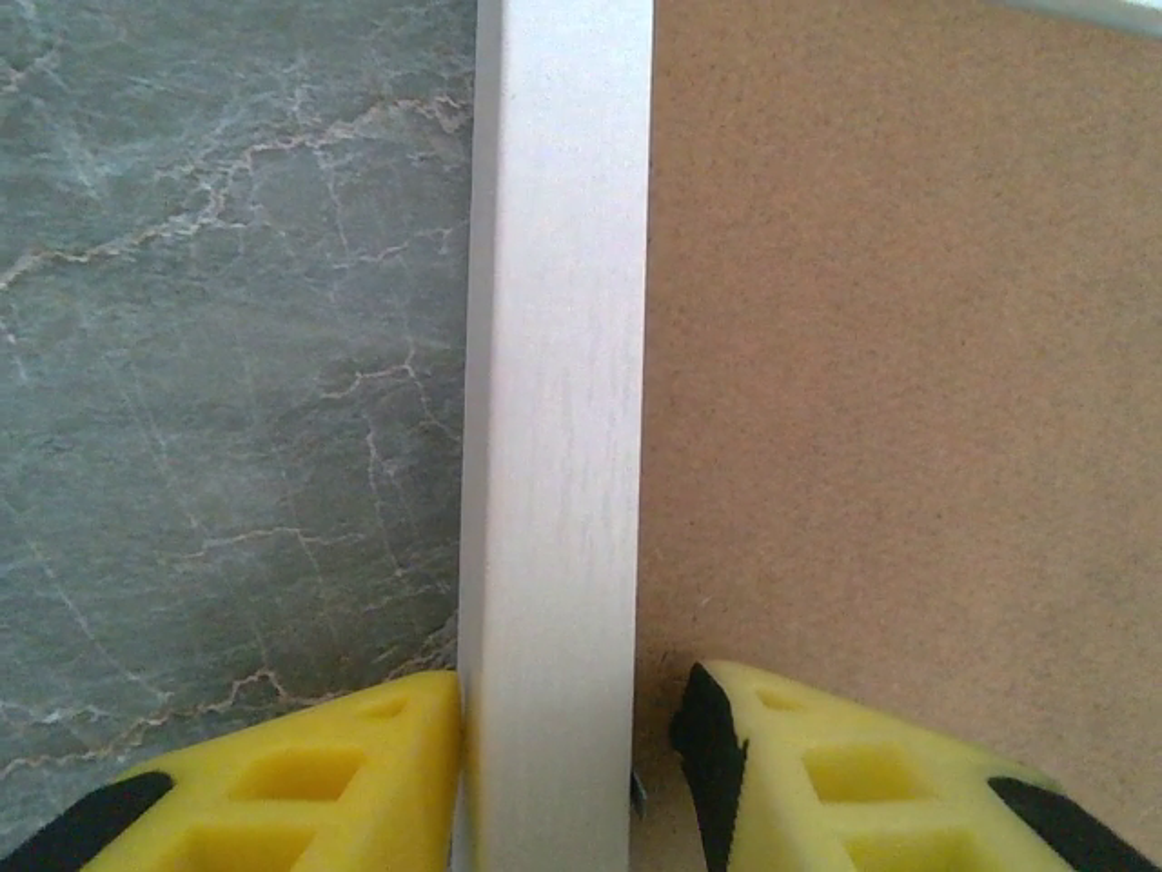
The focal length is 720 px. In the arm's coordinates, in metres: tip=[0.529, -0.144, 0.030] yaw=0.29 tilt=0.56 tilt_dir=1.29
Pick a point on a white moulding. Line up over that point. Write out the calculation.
White moulding: at (563, 68)
Where the gripper would land: (581, 702)
Offset right in the picture ~ -0.005 m
Offset up in the picture ~ 0.079 m
Picture right, in the arm's axes = (cos(yaw), sin(yaw)) = (cos(0.29), sin(0.29)) = (0.958, 0.286)
Picture up, in the arm's axes = (-sin(yaw), cos(yaw)) = (-0.286, 0.958)
Move = offset right * picture right + offset up * picture up = -0.005 * (0.958, 0.286) + 0.079 * (-0.286, 0.958) = (-0.027, 0.074) m
Target = tip + move = (0.529, -0.144) + (-0.027, 0.074) = (0.502, -0.070) m
Length of the move = sqrt((-0.027)**2 + 0.074**2) = 0.079 m
Lined up already (within 0.02 m)? 0.079 >= 0.02, so no
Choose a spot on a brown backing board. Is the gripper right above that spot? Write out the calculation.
Brown backing board: at (901, 480)
Where the gripper would land: (581, 702)
Offset right in the picture ~ 0.056 m
Offset up in the picture ~ 0.028 m
Picture right, in the arm's axes = (cos(yaw), sin(yaw)) = (cos(0.29), sin(0.29)) = (0.958, 0.286)
Picture up, in the arm's axes = (-sin(yaw), cos(yaw)) = (-0.286, 0.958)
Move = offset right * picture right + offset up * picture up = 0.056 * (0.958, 0.286) + 0.028 * (-0.286, 0.958) = (0.046, 0.043) m
Target = tip + move = (0.529, -0.144) + (0.046, 0.043) = (0.575, -0.101) m
Length of the move = sqrt(0.046**2 + 0.043**2) = 0.063 m
Lined up (within 0.02 m)? 0.063 >= 0.02, so no
